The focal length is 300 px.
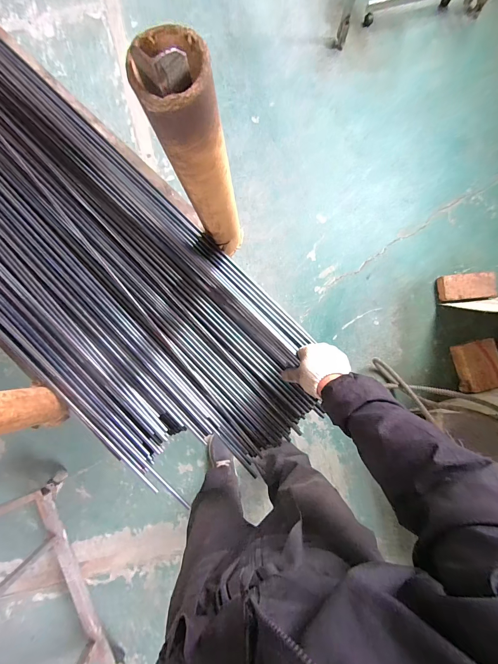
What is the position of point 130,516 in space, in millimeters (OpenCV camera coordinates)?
(-503, 786, 1278)

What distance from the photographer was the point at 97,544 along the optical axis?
1.231 meters

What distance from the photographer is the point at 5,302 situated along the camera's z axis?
73.8 cm

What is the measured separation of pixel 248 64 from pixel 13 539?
2483 mm

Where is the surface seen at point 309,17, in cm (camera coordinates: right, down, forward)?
(30.5, -157.3, 150.6)

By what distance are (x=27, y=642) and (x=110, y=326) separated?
1.608 metres

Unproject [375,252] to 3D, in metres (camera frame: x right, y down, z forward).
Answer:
(0.580, -0.366, 1.378)

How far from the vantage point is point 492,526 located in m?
0.257

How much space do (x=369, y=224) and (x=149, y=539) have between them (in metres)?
1.700

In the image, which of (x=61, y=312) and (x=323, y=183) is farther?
(x=323, y=183)

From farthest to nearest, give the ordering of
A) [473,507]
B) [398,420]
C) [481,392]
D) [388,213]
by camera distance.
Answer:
[388,213], [481,392], [398,420], [473,507]

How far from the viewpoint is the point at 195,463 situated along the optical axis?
1300mm

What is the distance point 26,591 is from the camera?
1.237m

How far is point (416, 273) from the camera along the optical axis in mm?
1365

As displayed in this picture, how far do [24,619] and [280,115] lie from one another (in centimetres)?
254.8

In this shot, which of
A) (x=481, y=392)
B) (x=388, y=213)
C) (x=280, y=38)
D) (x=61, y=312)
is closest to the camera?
(x=61, y=312)

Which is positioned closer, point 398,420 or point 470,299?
point 398,420

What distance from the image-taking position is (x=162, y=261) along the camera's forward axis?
2.485ft

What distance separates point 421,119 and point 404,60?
347 mm

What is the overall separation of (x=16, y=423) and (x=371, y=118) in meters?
1.822

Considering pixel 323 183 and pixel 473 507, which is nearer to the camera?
pixel 473 507

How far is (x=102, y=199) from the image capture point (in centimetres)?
77.1

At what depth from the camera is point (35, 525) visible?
1.289 m
